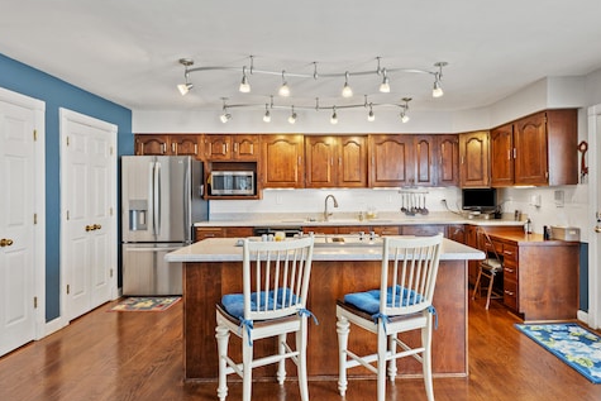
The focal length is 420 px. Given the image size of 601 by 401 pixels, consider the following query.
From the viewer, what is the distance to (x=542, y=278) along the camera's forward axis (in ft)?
13.2

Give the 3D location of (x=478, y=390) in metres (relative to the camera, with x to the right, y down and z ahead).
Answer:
(1.17, 1.24, 2.63)

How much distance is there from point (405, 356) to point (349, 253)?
74cm

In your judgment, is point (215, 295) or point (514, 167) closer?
point (215, 295)

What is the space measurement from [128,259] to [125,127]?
1.75 m

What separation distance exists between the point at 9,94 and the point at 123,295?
2742 millimetres

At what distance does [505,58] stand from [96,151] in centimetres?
440

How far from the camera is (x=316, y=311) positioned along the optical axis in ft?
9.57

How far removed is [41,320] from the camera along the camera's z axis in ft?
12.9

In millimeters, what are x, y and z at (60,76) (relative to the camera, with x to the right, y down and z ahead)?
(-2302, -1198, 4219)

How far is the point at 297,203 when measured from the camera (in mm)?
6203

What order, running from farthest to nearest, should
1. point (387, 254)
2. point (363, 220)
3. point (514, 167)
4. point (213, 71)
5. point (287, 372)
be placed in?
point (363, 220) → point (514, 167) → point (213, 71) → point (287, 372) → point (387, 254)

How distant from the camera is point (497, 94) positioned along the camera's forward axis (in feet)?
15.6

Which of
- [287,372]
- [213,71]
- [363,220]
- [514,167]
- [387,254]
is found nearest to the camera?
[387,254]

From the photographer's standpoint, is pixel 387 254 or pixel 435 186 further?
pixel 435 186

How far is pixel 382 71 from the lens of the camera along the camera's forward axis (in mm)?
3598

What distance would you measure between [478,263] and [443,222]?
739 mm

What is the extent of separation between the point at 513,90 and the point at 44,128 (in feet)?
15.9

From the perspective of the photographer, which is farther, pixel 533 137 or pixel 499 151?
pixel 499 151

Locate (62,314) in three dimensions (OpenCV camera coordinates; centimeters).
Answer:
(-231, 112, 427)

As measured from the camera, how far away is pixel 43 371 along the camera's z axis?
10.6 feet

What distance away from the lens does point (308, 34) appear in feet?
9.83

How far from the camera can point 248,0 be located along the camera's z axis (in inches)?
98.8
